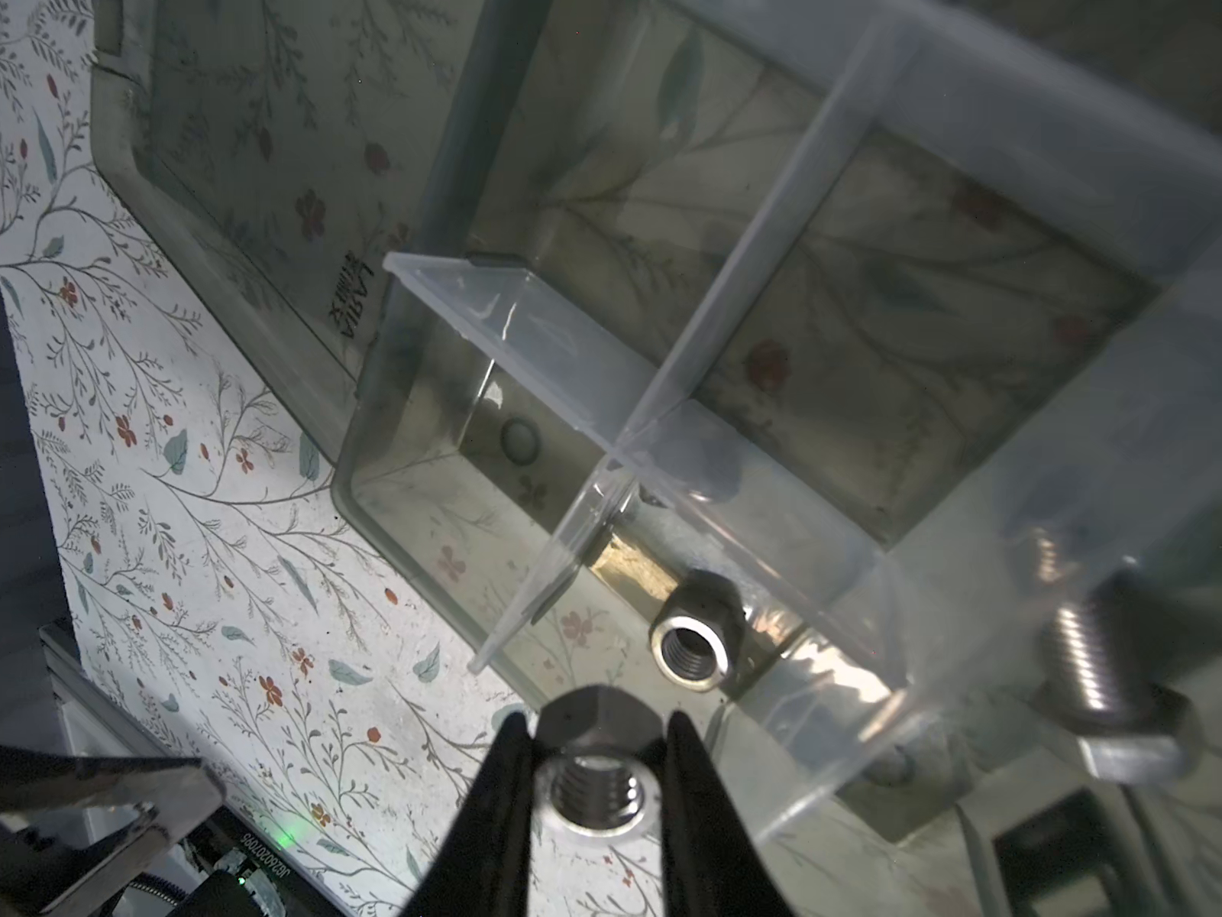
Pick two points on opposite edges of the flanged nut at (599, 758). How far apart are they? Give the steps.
True span ≈ 3.0 cm
Edges: (599, 685), (599, 842)
Span in pixels = 842 − 685 = 157 px
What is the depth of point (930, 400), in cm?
12.2
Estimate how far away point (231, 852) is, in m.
0.355
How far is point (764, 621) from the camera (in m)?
0.153
